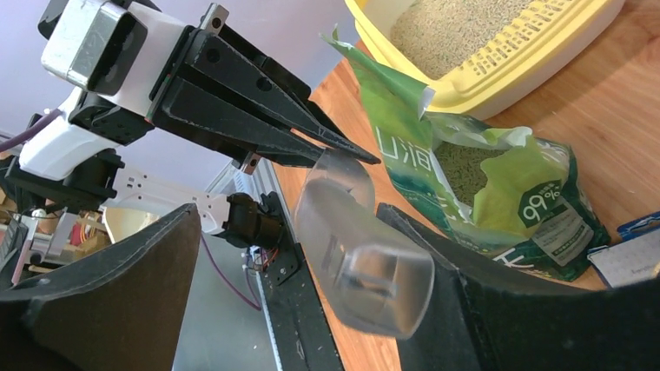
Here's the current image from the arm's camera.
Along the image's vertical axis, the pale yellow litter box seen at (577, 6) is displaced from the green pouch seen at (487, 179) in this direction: up.
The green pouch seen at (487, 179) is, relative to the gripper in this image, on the right.
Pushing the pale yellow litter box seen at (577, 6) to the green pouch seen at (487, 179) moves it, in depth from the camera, closer
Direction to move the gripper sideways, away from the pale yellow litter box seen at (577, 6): left.
